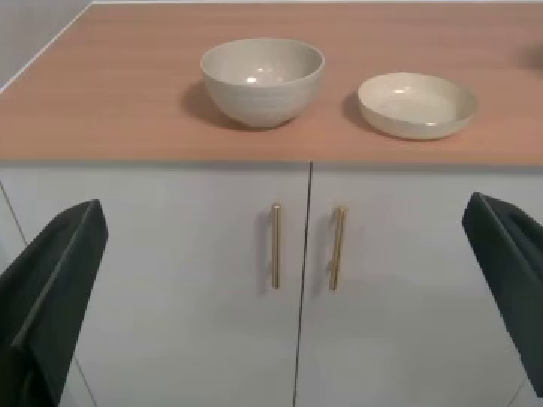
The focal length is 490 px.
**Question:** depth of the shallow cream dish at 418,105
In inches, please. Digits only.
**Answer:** 24.6

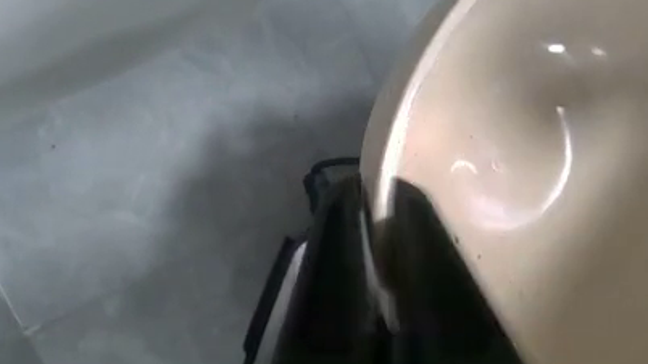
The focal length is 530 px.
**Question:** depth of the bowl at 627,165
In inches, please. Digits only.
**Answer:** 6.5

